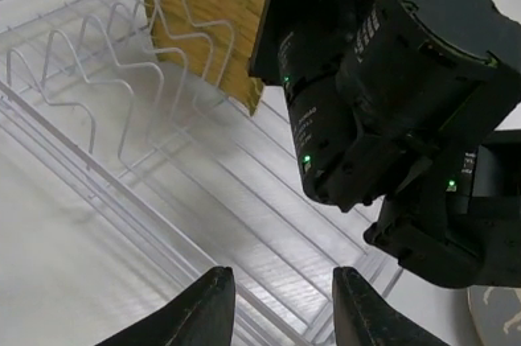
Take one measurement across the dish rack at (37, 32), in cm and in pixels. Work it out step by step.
Physical size: about 19.4 cm
Opposite edges: (69, 185), (222, 20)
Size in pixels = sqrt((222 - 69)^2 + (185 - 20)^2) = 225 px
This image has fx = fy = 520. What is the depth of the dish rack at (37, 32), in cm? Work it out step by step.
Distance = focal length * physical size / size in pixels = 520 * 19.4 / 225 = 44.8 cm
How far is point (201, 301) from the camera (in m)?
0.111
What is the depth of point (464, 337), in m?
0.472
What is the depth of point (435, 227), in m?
0.254
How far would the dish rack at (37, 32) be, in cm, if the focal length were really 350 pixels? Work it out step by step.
Distance = focal length * physical size / size in pixels = 350 * 19.4 / 225 = 30.2 cm
